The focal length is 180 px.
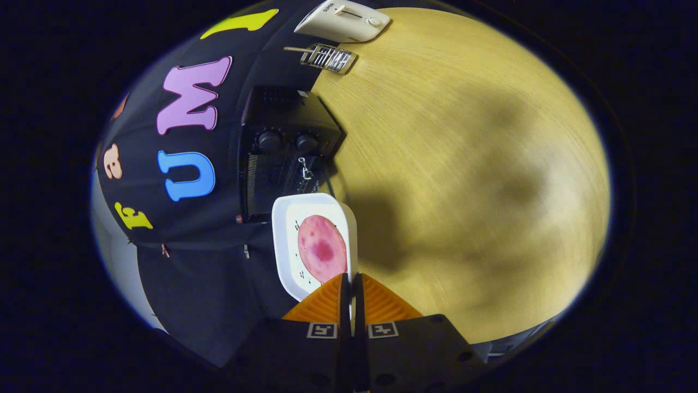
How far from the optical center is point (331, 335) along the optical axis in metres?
0.058

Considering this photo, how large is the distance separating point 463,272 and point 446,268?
0.97 inches

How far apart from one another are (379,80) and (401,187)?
0.709 ft

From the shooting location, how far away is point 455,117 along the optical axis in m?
0.161

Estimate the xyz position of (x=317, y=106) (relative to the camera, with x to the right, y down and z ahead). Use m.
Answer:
(-0.079, -0.240, 0.328)

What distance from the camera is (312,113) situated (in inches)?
11.53

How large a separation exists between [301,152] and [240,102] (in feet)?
1.572

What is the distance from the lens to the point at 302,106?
30.1cm

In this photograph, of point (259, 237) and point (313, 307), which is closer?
point (313, 307)

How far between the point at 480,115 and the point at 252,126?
1.004 ft

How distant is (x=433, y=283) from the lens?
0.693 feet

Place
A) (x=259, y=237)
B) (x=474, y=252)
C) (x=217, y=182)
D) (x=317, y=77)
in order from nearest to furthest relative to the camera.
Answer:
(x=474, y=252) < (x=317, y=77) < (x=217, y=182) < (x=259, y=237)

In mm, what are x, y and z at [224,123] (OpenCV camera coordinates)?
(-500, -356, 484)

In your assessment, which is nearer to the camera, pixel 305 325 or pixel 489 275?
pixel 305 325

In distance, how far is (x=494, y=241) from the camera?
14.5 cm

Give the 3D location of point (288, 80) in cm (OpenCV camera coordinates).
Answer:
(-23.9, -51.2, 46.4)

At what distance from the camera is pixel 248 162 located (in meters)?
0.277

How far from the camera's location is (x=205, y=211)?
0.760m

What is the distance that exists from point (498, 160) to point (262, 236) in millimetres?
1270

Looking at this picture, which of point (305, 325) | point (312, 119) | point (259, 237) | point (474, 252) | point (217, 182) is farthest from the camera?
point (259, 237)

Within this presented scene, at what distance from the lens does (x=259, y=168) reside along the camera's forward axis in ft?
1.013

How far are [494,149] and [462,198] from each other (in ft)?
0.246
